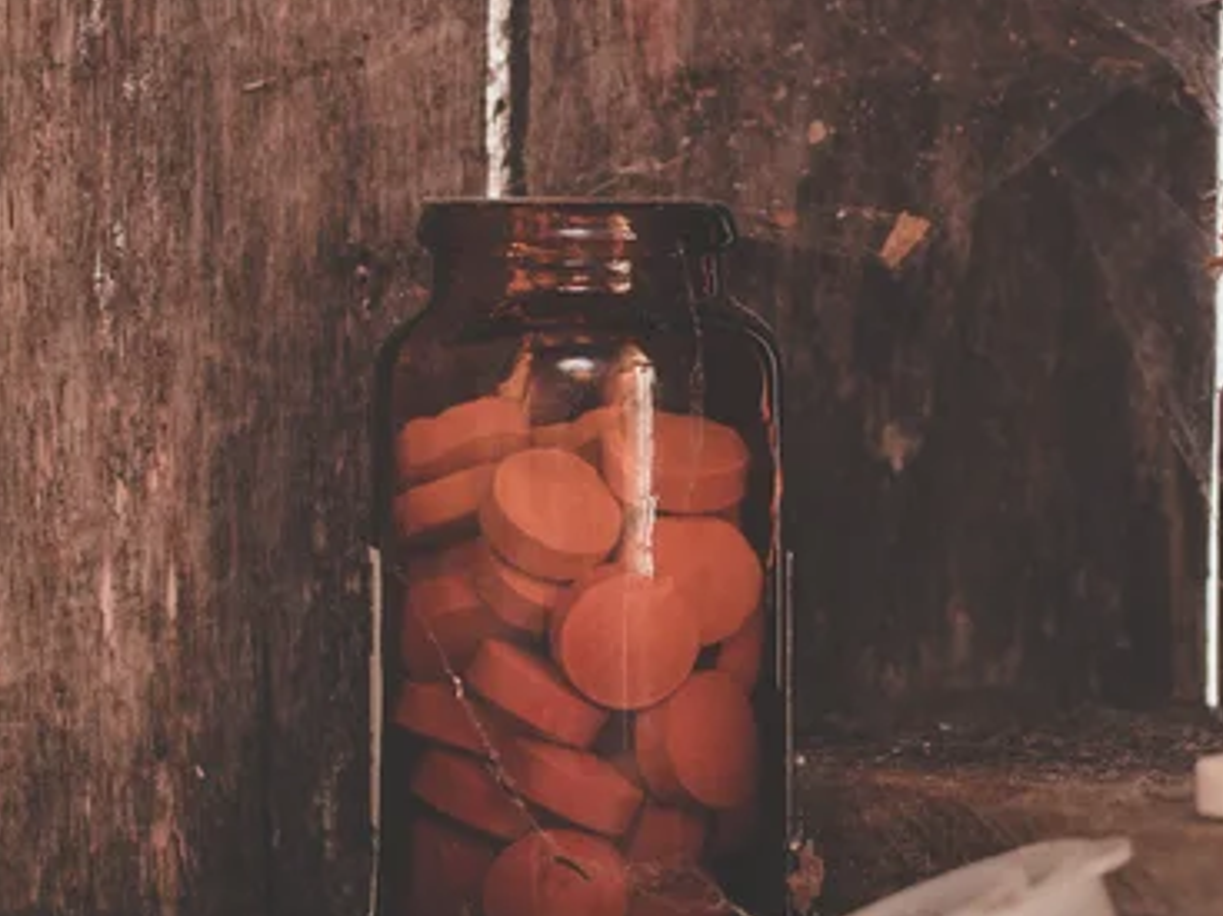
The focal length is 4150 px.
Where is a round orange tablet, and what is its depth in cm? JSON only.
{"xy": [558, 897], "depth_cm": 32.7}
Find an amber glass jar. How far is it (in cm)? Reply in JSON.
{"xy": [578, 614], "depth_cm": 32.6}
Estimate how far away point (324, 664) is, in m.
0.363
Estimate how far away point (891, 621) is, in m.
0.386
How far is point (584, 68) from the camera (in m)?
0.374
